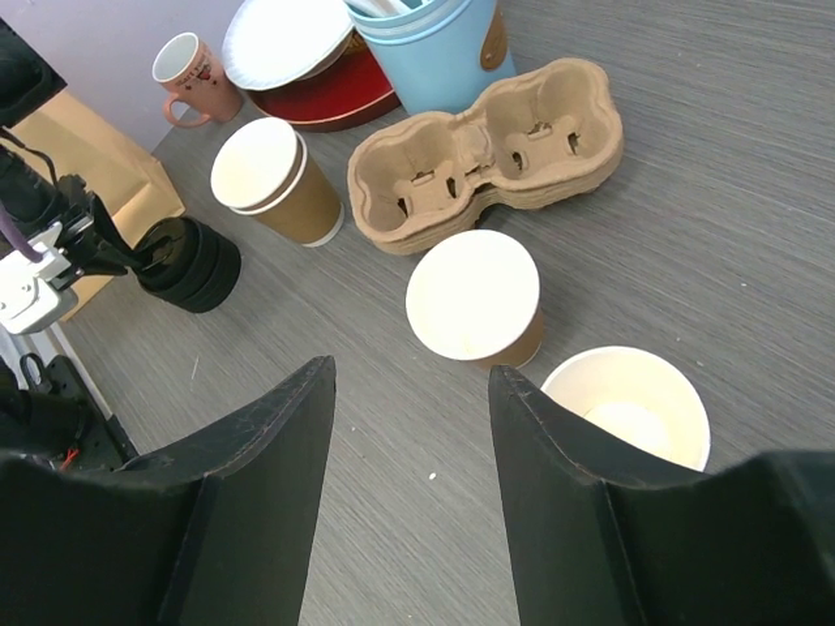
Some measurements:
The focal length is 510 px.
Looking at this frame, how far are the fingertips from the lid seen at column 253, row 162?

Distance is 35.0 centimetres.

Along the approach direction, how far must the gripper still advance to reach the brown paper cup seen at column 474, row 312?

The brown paper cup seen at column 474, row 312 is 12.6 centimetres ahead.

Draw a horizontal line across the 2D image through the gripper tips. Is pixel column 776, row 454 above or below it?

Pixel column 776, row 454 appears below the gripper tips in the 2D image.

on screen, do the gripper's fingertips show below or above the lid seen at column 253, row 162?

The gripper's fingertips appear below the lid seen at column 253, row 162 in the picture.

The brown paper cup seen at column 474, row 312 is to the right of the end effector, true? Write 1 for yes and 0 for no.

1

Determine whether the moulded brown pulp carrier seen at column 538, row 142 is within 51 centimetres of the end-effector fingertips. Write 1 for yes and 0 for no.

1

